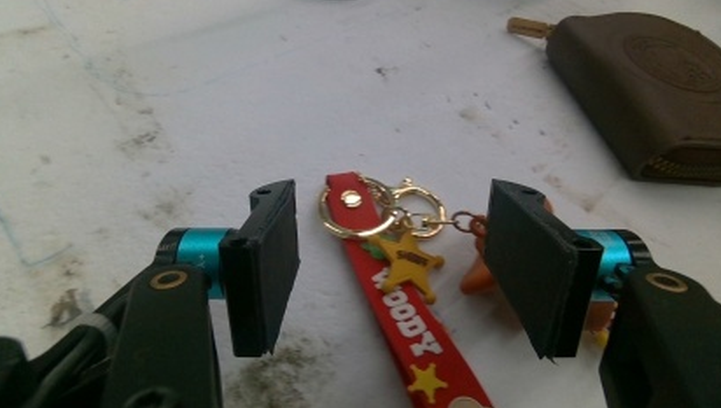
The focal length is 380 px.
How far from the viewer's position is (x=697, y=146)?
0.530ft

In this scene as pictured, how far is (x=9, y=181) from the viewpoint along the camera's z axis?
138mm

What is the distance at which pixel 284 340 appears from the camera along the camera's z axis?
11.8 centimetres

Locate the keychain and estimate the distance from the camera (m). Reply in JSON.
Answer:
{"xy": [399, 284], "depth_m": 0.126}

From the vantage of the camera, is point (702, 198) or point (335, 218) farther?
point (702, 198)

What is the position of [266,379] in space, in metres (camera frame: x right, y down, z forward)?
(-0.028, 0.052, 0.111)

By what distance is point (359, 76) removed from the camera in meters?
0.201

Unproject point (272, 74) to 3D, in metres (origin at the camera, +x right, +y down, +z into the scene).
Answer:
(-0.045, -0.066, 0.193)

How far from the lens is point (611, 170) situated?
0.183 m

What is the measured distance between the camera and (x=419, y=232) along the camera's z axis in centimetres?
14.5

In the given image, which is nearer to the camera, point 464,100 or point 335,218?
point 335,218

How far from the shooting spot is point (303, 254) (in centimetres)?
13.7

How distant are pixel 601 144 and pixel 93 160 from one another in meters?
0.233

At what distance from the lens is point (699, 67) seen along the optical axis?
191 millimetres

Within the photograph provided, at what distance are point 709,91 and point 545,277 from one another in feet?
0.577

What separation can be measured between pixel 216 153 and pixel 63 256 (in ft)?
0.210

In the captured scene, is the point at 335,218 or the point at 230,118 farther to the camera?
the point at 230,118
